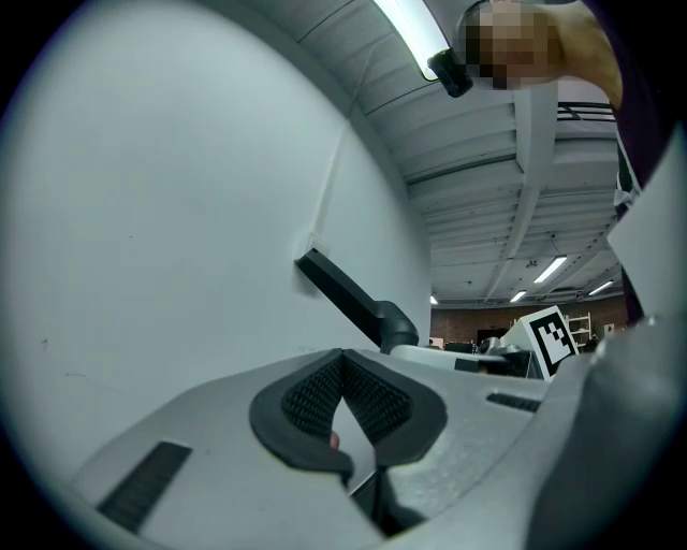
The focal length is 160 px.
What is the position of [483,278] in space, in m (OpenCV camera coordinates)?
(3.470, 0.112, 3.294)

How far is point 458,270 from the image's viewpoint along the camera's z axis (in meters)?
3.14

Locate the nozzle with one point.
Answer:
(349,297)

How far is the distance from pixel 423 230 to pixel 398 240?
1.08 metres

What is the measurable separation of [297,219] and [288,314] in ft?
0.85

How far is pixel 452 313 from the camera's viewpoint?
5283 mm

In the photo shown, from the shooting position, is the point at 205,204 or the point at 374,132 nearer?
the point at 205,204

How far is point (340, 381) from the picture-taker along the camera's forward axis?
0.10m

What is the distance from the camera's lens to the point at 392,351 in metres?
0.14

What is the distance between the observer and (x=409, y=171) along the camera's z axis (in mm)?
1359

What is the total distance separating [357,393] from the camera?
8.9 centimetres

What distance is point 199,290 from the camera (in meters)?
0.24

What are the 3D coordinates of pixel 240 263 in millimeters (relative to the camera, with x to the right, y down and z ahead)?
(-218, -22, 310)

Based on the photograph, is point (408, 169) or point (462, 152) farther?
point (408, 169)

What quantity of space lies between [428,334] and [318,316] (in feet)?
5.89

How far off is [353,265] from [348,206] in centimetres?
24.1

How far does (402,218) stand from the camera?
1181 mm

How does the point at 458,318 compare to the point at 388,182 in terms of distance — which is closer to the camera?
the point at 388,182
